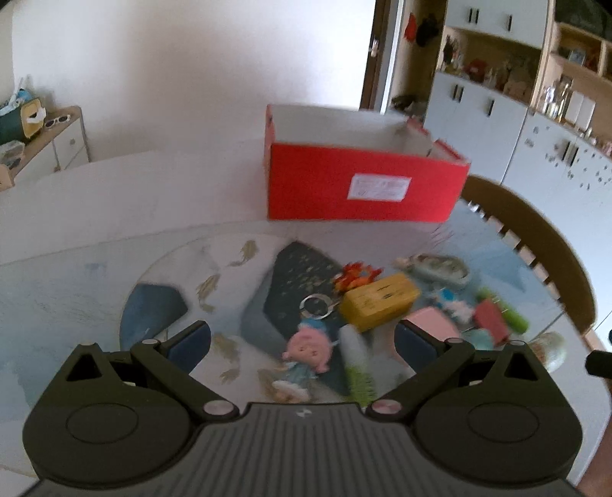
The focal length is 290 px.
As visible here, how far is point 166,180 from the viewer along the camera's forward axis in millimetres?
439

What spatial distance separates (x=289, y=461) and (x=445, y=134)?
8.584 ft

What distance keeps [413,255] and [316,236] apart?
12.2cm

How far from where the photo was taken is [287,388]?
20.5cm

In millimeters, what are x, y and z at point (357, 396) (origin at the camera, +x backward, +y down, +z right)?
(-197, 108, 42)

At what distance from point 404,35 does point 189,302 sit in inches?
126.05

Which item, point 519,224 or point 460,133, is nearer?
point 519,224

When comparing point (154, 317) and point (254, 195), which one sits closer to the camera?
point (154, 317)

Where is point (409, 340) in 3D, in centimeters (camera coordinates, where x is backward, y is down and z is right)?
(-11.6, 3.8, 4.7)

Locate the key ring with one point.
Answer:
(316, 306)

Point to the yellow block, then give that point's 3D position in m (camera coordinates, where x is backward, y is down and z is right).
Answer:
(379, 302), at (-0.246, 0.042, 0.068)

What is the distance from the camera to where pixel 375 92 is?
2.734 meters

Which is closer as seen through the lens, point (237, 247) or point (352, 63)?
point (237, 247)

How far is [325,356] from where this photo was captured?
0.701 ft

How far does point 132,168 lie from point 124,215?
0.172 metres

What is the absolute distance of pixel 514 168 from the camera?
1535 mm

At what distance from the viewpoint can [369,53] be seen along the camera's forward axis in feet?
7.921

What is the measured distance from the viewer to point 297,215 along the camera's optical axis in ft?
1.222

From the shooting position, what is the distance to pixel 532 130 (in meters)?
1.300
